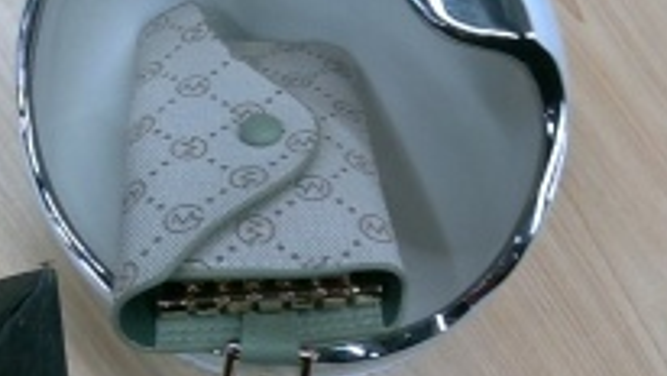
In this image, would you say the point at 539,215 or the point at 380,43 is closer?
the point at 539,215

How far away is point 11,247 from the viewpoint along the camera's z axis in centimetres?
22.0

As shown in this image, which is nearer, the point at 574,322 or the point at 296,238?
the point at 296,238

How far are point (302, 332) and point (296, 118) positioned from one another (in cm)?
5.3

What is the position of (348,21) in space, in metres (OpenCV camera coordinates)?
(0.004, -0.051, 0.222)

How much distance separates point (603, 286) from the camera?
278 mm

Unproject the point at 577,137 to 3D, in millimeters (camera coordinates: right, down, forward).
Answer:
(99, -20, 292)

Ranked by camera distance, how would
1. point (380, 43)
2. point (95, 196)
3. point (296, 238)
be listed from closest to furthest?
point (296, 238) → point (95, 196) → point (380, 43)

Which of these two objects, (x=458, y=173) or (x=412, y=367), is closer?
(x=458, y=173)

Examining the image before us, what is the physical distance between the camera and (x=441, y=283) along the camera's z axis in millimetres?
169

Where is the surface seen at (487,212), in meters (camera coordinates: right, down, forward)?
(0.037, 0.006, 0.172)

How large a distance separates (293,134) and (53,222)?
59mm

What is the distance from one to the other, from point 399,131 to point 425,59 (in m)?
0.021

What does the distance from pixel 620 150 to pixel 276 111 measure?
179 mm

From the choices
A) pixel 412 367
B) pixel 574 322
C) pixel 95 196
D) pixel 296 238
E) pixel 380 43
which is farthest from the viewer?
pixel 574 322

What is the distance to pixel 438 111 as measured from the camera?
0.201 meters

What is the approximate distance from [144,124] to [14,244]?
0.079 m

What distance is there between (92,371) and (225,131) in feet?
0.324

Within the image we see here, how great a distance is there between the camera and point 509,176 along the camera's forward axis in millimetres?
169

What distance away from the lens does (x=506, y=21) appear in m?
0.149

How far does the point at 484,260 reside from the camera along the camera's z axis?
6.37 inches

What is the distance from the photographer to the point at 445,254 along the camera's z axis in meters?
0.177

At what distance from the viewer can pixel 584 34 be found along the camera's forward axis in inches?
12.08
